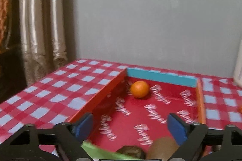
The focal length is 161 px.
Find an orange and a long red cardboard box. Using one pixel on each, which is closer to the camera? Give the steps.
Orange: at (139, 89), depth ~ 33.1 cm
Long red cardboard box: at (148, 113), depth ~ 30.0 cm
Depths: 30.0 < 33.1
Answer: long red cardboard box
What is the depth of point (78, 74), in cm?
47.3
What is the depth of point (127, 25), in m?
0.566
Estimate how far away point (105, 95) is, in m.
0.278
